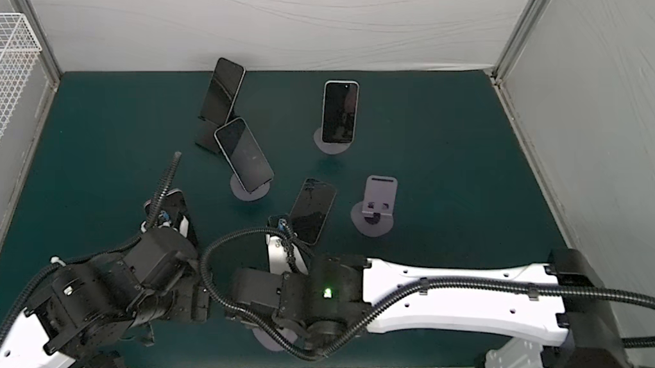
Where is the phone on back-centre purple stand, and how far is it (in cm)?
(235, 138), 94.8 cm
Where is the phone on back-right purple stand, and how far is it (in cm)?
(339, 124), 103.7 cm
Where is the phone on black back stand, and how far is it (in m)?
(222, 84), 1.387 m
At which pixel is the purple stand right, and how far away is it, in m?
(374, 216), 0.919 m
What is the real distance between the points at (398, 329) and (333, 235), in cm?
46.3
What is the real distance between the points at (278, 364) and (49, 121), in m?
0.77
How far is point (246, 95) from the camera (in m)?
1.02
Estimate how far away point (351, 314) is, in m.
0.47
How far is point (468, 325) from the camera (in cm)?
43.6
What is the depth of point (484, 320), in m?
0.43
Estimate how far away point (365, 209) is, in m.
0.93
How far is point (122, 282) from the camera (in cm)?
52.9
